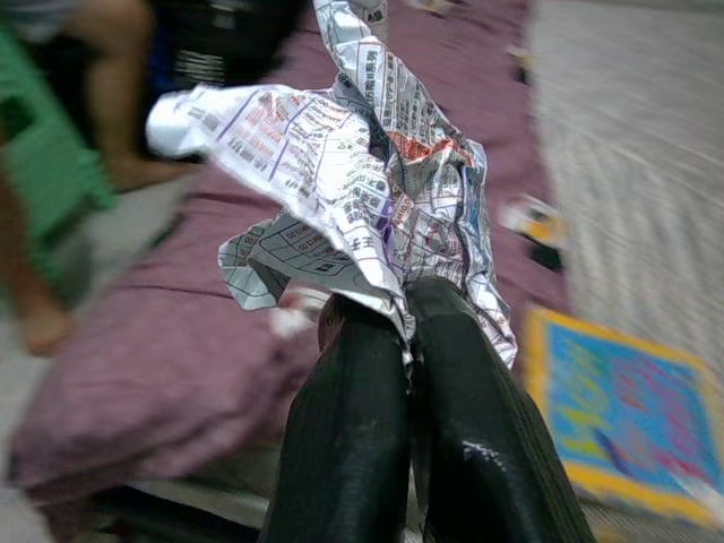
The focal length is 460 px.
If you stretched a string from point (x=304, y=393) straight to the crumpled paper at pixel (x=355, y=170), how long would it be, in centimeters?
Approximately 4.9 centimeters

how far away is the crumpled paper at pixel (x=355, y=170) from the camera in this shot
Answer in centimeters.
Approximately 9.4 centimeters

Please verify whether the lens is less than 4 centimeters from point (x=304, y=393).
No

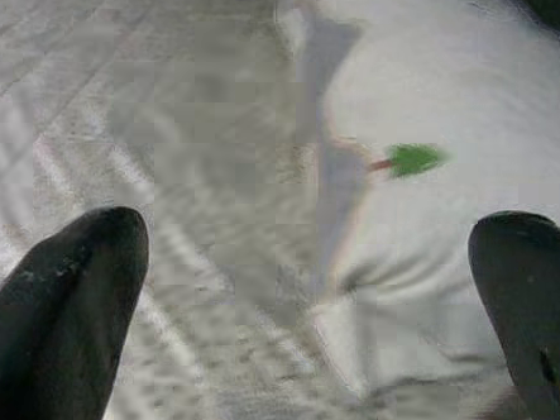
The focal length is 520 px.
If you stretched a string from the pillow at pixel (x=465, y=153) straight to point (x=525, y=362), how long would it be, in centimeters?
Approximately 36.2 centimeters

how far away is the pillow at pixel (x=465, y=153) from the camera in this shot
Answer in centimeters.
Approximately 42.0 centimeters

Please verify whether the lens is less than 5.6 centimeters from point (x=525, y=362).
No

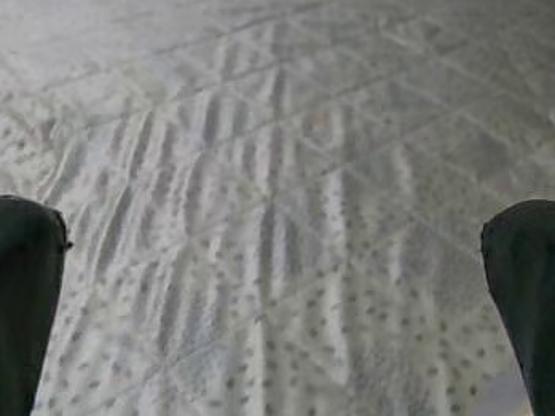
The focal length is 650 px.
If you stretched a string from point (x=98, y=34) straight to point (x=72, y=308), how long would it be, in centimeters?
Approximately 44.4 centimeters

how far away is point (x=98, y=34) from the camera in this shot
Answer in centimeters.
Approximately 81.5 centimeters

Please verify whether the lens is less than 40 centimeters from point (x=509, y=158).
No

